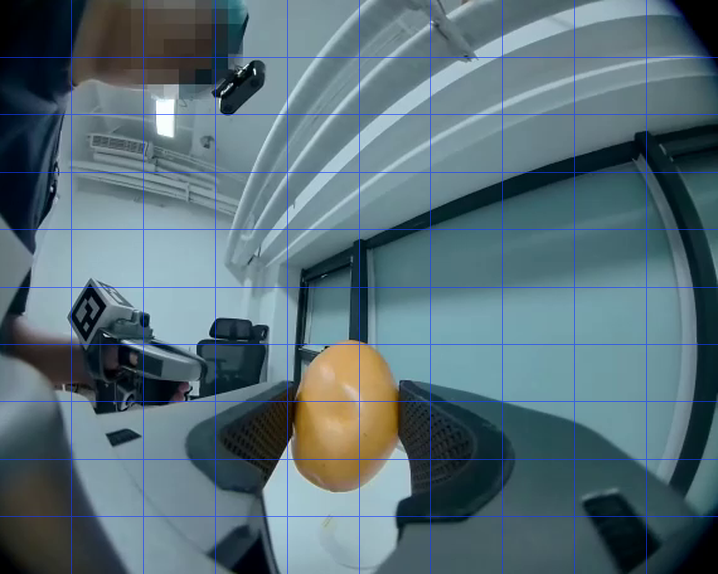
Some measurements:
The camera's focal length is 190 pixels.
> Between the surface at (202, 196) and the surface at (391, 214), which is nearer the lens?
surface at (391, 214)
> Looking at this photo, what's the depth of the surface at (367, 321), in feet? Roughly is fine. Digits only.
4
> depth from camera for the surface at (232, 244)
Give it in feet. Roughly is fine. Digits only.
6
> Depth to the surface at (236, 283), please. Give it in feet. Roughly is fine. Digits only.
8
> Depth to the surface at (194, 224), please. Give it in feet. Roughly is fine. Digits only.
7
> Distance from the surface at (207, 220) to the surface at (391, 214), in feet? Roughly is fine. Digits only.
9
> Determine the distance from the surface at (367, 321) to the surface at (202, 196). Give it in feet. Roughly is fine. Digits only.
9
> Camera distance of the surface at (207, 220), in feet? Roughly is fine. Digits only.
7
